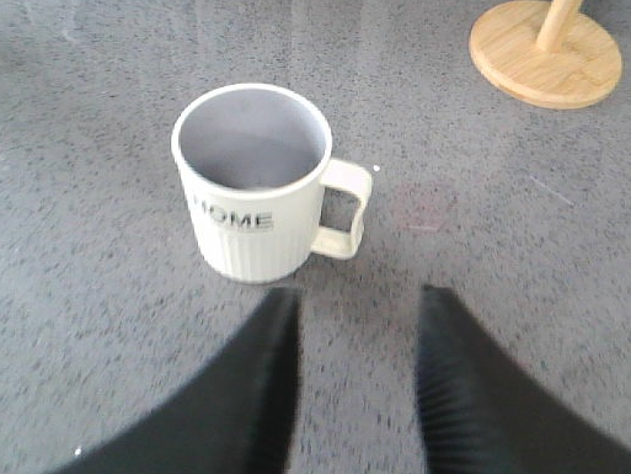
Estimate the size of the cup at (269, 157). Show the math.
Actual size: about 11.4 cm
Edge pixels: (249, 84), (300, 266)
Size in pixels = sqrt((300 - 249)^2 + (266 - 84)^2) = 189 px
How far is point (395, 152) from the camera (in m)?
0.449
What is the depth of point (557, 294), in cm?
39.1
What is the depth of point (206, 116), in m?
0.334
